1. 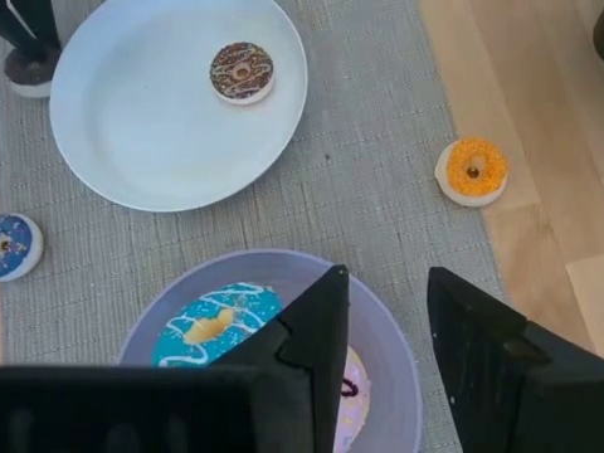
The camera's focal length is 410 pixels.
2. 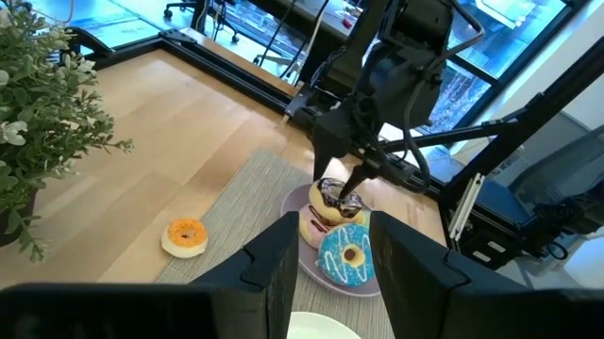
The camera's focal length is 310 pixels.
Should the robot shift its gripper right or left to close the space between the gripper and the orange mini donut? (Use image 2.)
left
